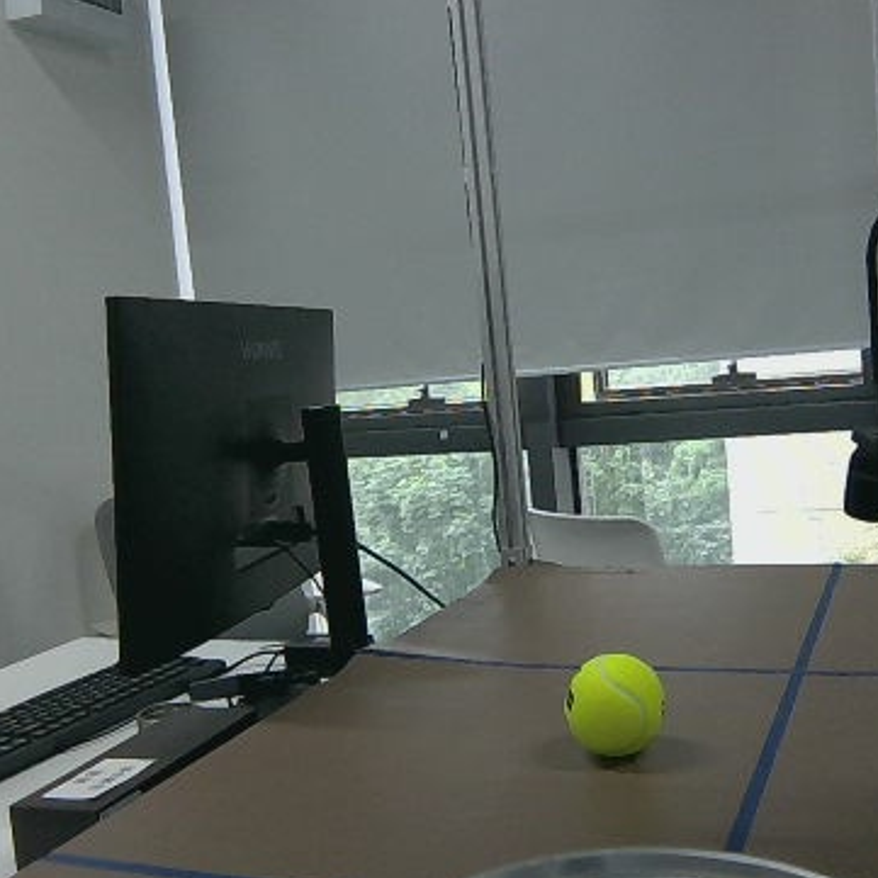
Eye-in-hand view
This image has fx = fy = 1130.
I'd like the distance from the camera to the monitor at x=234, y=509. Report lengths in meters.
Depth: 1.105 m.

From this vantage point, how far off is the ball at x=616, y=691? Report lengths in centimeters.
74.0 cm or so.

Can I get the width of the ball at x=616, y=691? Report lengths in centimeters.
About 6.5 cm.

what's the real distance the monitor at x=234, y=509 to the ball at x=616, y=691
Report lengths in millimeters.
About 509 mm.

